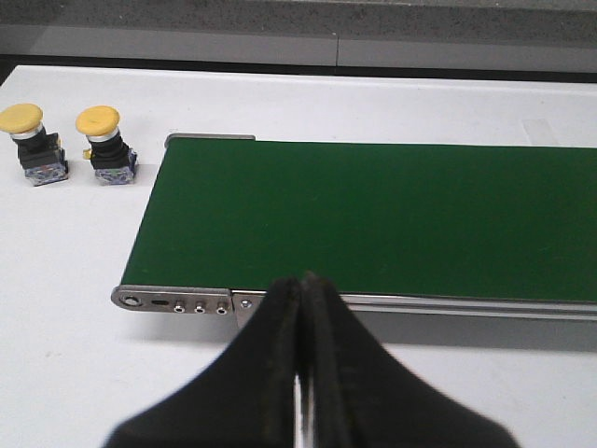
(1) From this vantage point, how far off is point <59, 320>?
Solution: ~36.3 cm
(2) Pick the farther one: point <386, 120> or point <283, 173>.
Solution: Point <386, 120>
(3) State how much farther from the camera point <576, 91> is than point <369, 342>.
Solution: ~48.5 cm
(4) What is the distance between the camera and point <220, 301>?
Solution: ~30.5 cm
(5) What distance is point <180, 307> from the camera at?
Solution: ~30.9 cm
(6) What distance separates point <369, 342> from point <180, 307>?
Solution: ~25.3 cm
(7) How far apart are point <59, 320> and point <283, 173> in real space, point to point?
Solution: ~21.2 cm
